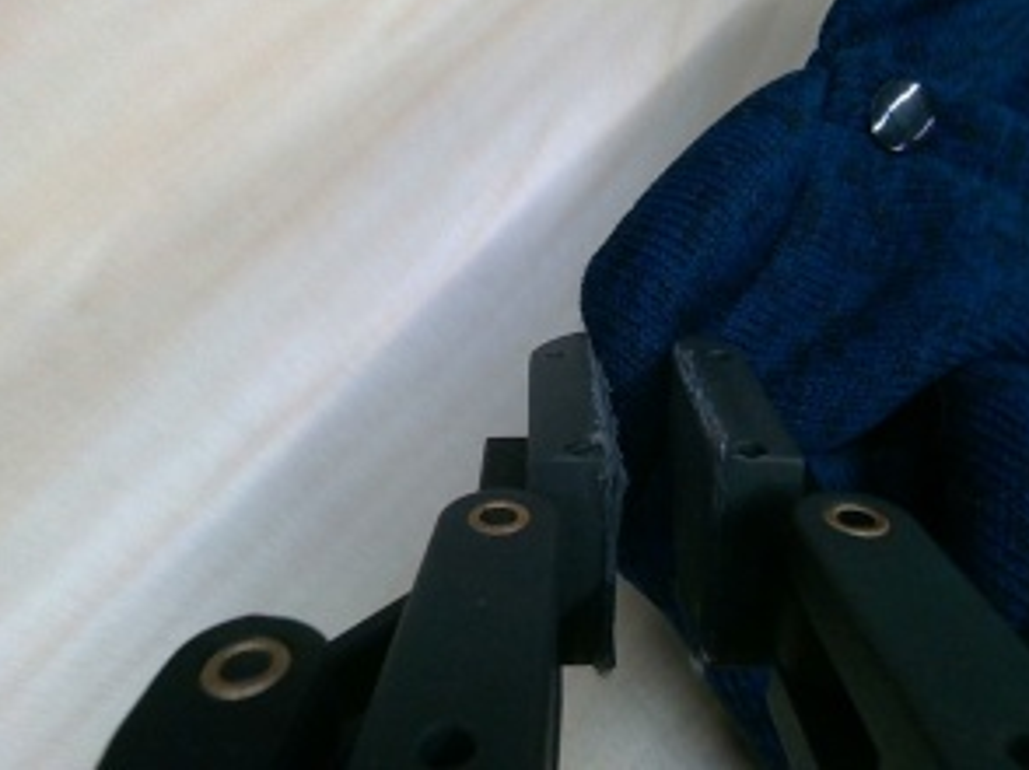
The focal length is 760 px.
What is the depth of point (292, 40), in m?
0.196
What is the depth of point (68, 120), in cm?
18.3
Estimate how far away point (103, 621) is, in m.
0.149
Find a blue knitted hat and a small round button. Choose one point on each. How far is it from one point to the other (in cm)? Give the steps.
Blue knitted hat: at (1002, 295), depth ≈ 12.9 cm
Small round button: at (901, 124), depth ≈ 14.3 cm
Offset across the image ≈ 3.5 cm
Depth offset = 14.3 - 12.9 = 1.4 cm
Total distance = √(offset across the image² + depth offset²) = √(3.5² + 1.4²) = 3.8 cm
